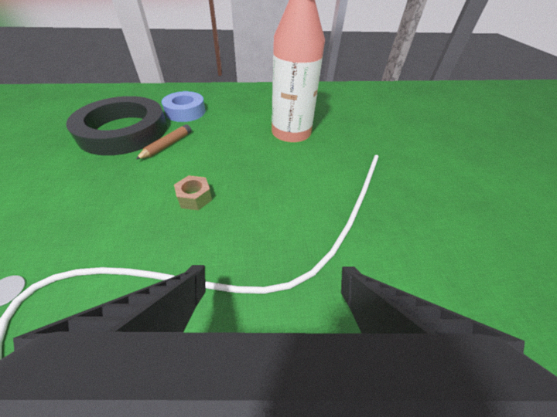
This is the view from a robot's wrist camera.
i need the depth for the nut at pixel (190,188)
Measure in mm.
270mm
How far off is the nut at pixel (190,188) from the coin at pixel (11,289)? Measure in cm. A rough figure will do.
16cm
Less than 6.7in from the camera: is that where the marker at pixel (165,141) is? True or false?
false
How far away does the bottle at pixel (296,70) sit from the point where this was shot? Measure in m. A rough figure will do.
0.28m
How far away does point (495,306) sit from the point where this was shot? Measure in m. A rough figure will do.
0.20m
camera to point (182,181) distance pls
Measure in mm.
261mm
